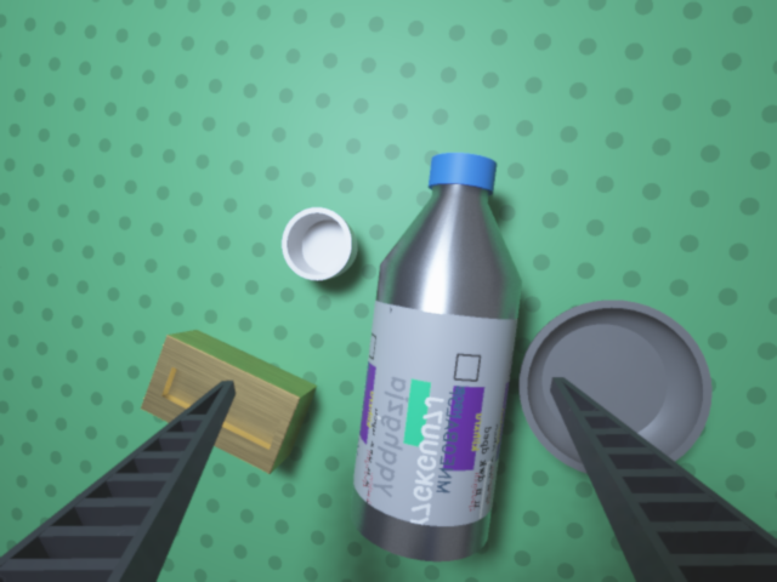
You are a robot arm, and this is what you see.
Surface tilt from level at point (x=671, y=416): 43 degrees
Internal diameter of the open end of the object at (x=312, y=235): 3.2 centimetres
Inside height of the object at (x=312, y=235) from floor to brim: 1.8 centimetres
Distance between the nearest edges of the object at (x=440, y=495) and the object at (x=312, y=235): 1.9 centimetres
